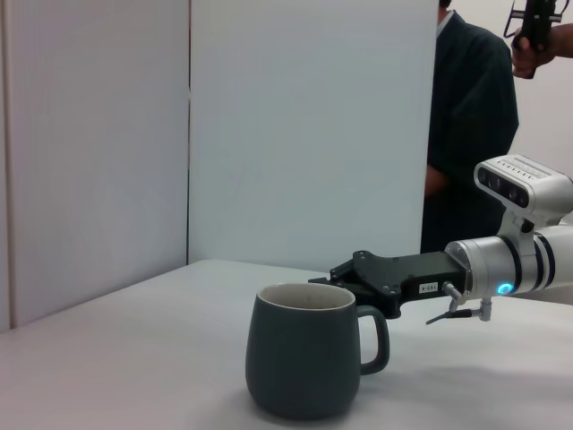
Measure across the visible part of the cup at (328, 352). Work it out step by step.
Real size: about 12.1 cm
Edge pixels: (247, 352), (389, 352)
Size in the image = 389 - 247 = 142 px
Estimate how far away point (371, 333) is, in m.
0.62
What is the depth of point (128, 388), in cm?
47.0
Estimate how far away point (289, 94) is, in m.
0.91
